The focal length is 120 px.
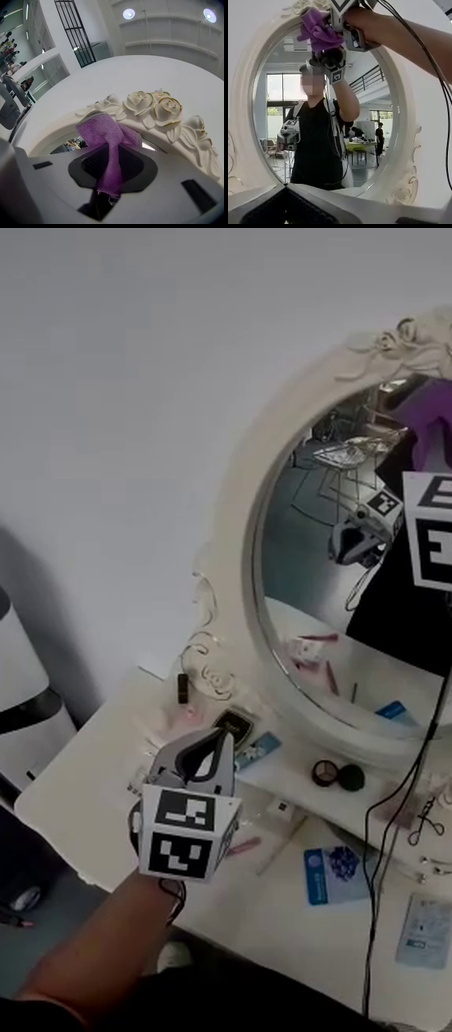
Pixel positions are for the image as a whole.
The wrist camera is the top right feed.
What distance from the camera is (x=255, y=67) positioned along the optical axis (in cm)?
25.6

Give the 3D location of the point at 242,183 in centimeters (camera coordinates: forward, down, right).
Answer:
(19.8, 17.3, -21.6)

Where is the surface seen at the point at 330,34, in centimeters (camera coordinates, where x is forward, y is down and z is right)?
(34.7, -22.6, -1.1)

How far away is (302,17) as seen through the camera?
31.8cm

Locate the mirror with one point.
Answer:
[279,131]

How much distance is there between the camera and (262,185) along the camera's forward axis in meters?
0.217

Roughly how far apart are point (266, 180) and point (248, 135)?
0.119 m

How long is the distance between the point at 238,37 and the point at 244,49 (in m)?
0.055

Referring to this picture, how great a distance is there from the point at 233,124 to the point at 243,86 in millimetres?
96

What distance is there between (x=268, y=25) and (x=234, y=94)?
0.219 m

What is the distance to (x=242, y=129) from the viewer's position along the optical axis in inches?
8.43

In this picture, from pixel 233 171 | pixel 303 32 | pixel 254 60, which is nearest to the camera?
pixel 233 171

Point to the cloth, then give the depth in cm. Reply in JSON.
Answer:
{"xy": [315, 27], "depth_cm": 33.5}

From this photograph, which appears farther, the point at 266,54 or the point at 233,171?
the point at 266,54

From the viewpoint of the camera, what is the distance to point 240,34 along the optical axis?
23.9cm

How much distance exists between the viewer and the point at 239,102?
0.719 feet

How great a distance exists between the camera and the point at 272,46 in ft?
1.022

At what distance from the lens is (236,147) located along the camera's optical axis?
0.666 ft

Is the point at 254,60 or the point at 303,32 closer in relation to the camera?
the point at 254,60
